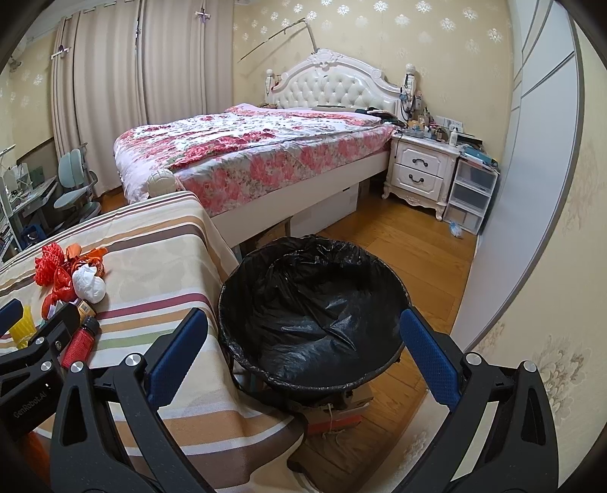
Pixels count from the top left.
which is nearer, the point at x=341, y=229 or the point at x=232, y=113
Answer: the point at x=341, y=229
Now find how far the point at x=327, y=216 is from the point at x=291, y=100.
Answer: 1.78 meters
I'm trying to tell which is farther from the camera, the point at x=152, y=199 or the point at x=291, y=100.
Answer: the point at x=291, y=100
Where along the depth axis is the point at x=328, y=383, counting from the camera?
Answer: 0.29 meters
